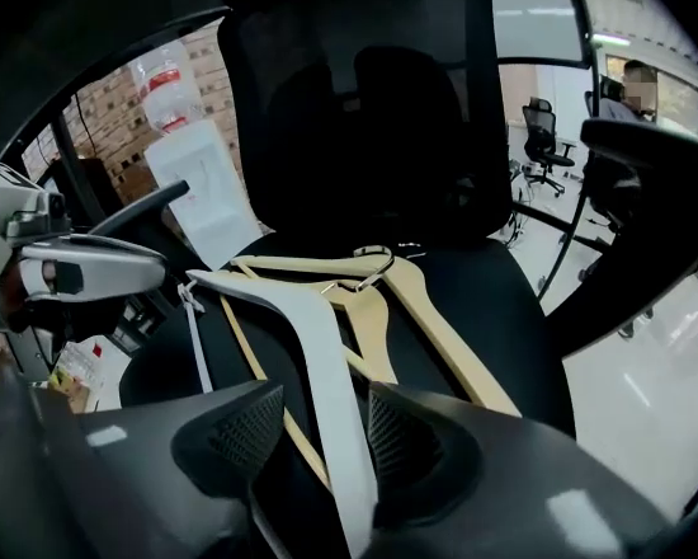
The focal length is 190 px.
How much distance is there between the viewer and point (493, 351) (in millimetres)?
135

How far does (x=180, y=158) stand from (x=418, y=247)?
0.80 metres

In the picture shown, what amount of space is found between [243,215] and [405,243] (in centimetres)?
66.7

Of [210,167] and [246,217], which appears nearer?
[210,167]

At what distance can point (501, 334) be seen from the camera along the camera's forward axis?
0.14 m

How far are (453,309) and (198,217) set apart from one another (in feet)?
2.74

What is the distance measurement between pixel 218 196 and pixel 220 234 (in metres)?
0.15

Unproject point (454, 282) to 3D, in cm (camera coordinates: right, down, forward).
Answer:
(11.8, 0.3, 20.3)

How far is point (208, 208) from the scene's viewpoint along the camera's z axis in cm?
59.7

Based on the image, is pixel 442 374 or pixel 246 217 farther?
pixel 246 217

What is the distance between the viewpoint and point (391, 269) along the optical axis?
0.681 ft

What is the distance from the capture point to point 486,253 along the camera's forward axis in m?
0.23

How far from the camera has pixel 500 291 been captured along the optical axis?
0.596 feet

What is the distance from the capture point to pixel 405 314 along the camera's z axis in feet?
0.56

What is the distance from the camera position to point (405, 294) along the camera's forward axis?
0.18 meters

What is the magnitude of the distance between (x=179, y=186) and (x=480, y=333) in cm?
41.9

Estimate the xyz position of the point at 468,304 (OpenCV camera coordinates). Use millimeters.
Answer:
(120, 23, 177)

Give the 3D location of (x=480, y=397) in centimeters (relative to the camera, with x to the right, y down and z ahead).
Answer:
(8.6, 7.3, 9.9)

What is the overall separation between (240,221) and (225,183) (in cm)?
16.0

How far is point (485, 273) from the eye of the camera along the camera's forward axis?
20.6cm
